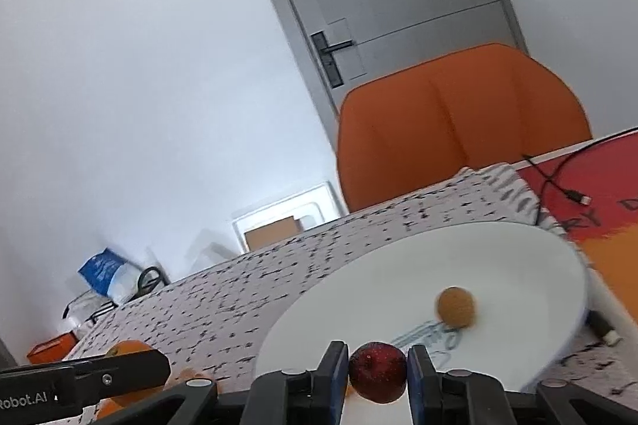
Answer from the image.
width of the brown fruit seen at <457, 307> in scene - 1 inch
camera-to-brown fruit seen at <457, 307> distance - 10 inches
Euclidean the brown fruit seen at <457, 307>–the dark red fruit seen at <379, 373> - 6 inches
